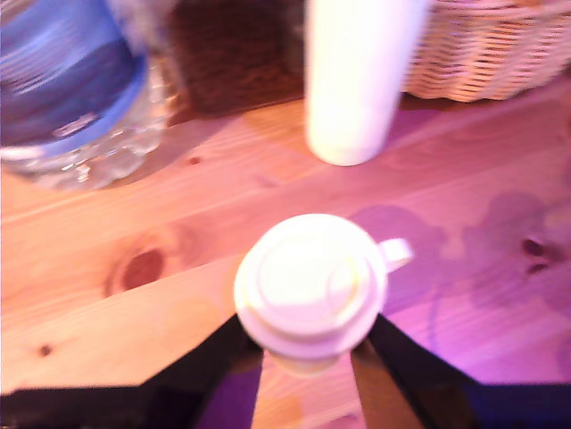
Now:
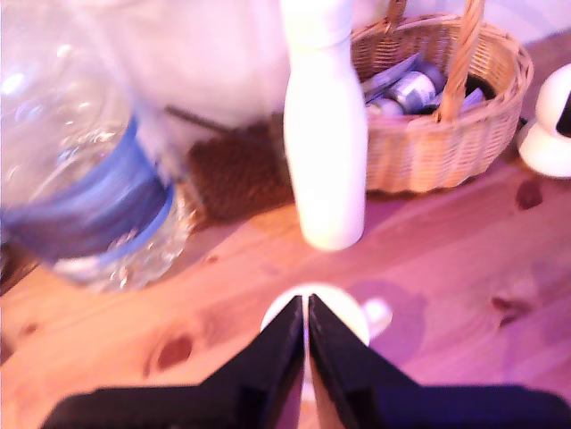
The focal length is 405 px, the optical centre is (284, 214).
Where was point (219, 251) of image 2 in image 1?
[203, 151]
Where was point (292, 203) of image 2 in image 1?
[299, 99]
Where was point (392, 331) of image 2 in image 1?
[405, 269]
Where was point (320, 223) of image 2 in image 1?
[335, 131]
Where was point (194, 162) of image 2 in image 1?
[177, 27]
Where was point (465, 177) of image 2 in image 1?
[521, 89]
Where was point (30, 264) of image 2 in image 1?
out of view
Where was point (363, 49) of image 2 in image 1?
out of view
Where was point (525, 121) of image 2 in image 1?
out of view
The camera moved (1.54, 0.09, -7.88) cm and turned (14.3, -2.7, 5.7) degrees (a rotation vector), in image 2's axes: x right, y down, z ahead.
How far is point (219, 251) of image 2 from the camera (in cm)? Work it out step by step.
In image 1: (203, 151)
Lens distortion: small
Without the rotation = (203, 151) rotated by (-14.3, 2.7, -5.7) degrees = (222, 260)
Shift in y = 260 − 251 = 9 px, too small to triangulate
Depth by eye ≈ 44.9 cm
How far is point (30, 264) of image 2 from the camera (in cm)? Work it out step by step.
In image 1: out of view, so can't triangulate
Depth by eye ≈ 47.1 cm
